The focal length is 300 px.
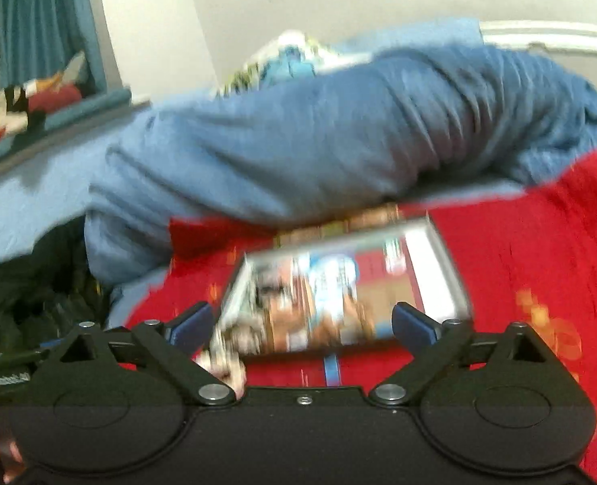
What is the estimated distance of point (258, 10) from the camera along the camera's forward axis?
2.999ft

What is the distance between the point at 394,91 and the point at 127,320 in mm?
614

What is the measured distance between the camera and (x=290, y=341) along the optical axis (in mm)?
349

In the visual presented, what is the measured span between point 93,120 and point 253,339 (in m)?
0.897

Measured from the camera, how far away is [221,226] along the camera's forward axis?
55.6 centimetres

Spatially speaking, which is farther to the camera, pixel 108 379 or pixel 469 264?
pixel 469 264

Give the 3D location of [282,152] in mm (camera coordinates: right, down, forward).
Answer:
(-26, -148, 478)

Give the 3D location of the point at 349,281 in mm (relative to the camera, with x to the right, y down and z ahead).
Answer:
(72, 55, 414)

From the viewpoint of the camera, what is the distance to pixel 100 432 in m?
0.038

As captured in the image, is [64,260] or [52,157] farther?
[52,157]

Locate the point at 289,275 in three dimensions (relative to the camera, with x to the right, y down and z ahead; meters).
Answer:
(-0.014, 0.052, 0.469)

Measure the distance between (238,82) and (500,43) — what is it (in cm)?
92.2

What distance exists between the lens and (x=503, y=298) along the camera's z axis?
29.0 centimetres

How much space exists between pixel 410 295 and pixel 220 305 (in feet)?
0.858

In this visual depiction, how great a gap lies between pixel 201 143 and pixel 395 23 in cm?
74.0

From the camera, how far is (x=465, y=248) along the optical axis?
0.389 metres

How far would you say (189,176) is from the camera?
1.708 ft

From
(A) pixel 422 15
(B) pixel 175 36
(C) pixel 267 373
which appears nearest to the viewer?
(C) pixel 267 373

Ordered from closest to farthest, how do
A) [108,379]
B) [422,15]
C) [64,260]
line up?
[108,379] < [64,260] < [422,15]

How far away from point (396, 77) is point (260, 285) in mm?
400

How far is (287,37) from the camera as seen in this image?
0.756 m

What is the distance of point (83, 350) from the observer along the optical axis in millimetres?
73

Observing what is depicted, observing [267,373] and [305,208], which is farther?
[305,208]
